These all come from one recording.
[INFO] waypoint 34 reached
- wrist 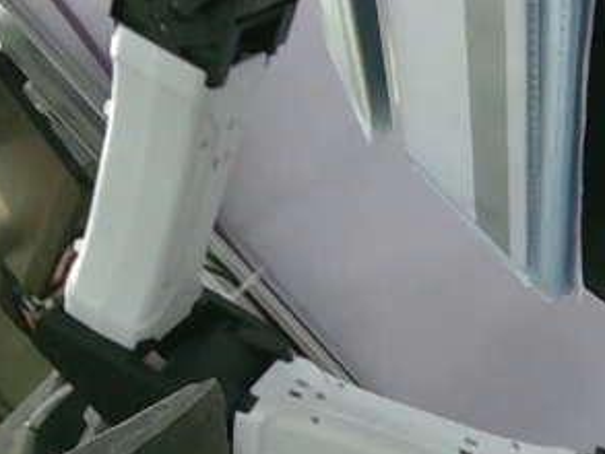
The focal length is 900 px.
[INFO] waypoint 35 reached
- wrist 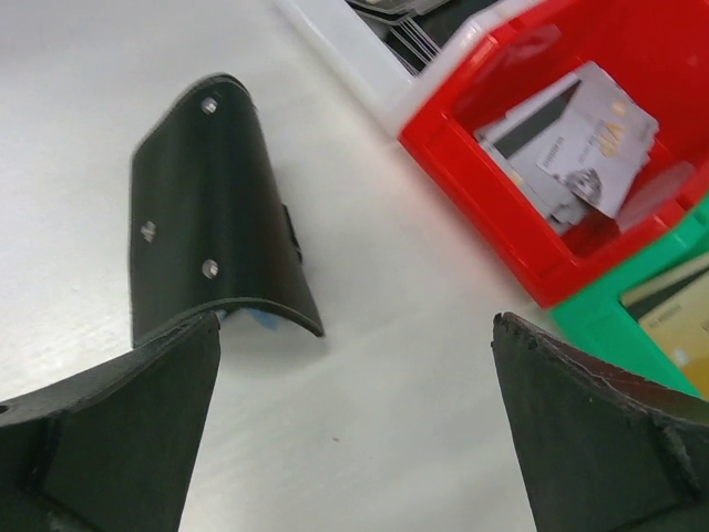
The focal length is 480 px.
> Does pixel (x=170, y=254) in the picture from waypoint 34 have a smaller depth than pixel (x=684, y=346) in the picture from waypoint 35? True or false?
false
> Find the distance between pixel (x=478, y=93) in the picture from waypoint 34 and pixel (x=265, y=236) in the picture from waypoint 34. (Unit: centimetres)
68.9
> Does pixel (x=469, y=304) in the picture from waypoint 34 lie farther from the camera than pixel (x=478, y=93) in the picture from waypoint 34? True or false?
true
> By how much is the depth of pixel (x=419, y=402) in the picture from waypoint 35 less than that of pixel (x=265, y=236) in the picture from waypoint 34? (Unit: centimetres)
60.6
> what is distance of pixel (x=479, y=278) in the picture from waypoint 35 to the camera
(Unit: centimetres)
26.7
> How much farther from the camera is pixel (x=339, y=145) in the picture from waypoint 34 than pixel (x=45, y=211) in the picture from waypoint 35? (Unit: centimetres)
54.6
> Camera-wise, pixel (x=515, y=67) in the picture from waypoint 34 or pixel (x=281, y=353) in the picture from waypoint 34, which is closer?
pixel (x=515, y=67) in the picture from waypoint 34
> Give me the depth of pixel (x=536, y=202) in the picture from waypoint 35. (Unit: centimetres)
25.8
